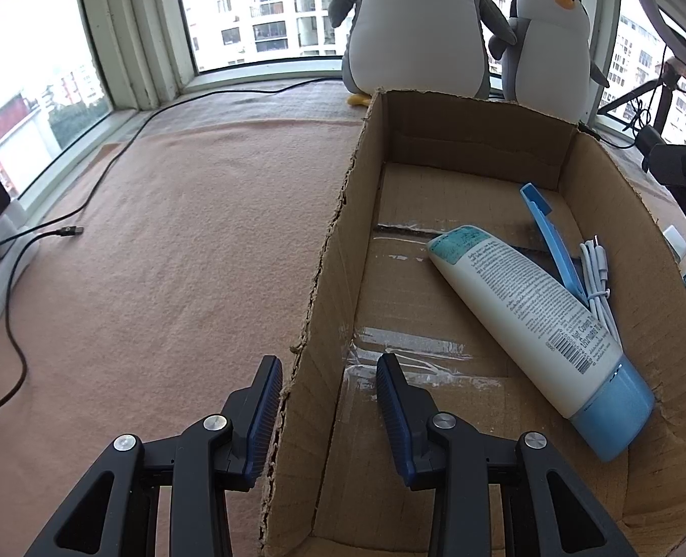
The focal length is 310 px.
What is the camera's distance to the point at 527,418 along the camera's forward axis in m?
0.109

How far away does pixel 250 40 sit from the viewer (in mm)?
385

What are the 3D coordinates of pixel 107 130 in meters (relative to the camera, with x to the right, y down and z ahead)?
(-0.357, -0.230, 0.334)

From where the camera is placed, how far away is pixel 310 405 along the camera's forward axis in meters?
0.084

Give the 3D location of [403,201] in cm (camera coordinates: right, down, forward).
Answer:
(4.0, -5.0, 19.6)

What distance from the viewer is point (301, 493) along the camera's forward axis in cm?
7.6

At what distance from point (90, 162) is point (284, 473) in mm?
448

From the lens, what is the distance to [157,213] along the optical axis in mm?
213

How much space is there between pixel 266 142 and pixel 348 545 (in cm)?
30.0

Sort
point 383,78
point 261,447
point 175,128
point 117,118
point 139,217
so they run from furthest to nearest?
point 117,118 → point 175,128 → point 383,78 → point 139,217 → point 261,447

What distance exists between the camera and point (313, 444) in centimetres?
8.9

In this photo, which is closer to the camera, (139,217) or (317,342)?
(317,342)

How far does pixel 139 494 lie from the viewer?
0.049 m

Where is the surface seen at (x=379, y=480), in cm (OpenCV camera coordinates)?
(1.5, 7.7, 10.1)

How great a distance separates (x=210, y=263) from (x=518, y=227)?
20.0 centimetres

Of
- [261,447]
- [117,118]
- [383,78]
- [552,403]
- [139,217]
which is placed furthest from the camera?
[117,118]

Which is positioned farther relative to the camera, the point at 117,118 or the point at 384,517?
the point at 117,118

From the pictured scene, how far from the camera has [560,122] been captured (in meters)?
0.169

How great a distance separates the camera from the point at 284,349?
143 millimetres

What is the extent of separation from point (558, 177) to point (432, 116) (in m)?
0.117

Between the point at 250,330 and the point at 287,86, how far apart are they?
0.386 m

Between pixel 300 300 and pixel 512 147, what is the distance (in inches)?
7.56

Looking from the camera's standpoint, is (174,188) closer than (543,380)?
No
